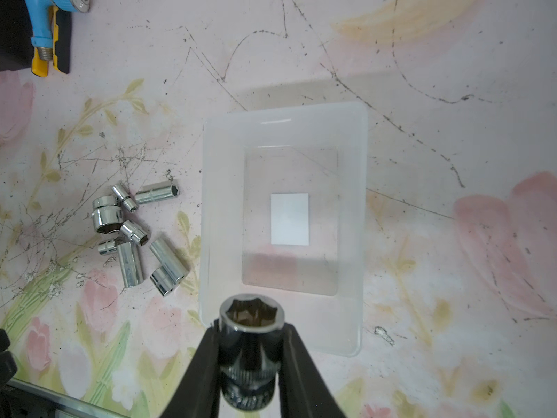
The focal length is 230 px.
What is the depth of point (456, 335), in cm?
18.4
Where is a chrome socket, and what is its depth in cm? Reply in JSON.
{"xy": [131, 230], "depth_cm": 26.1}
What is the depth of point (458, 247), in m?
0.184
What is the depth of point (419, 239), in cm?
19.2
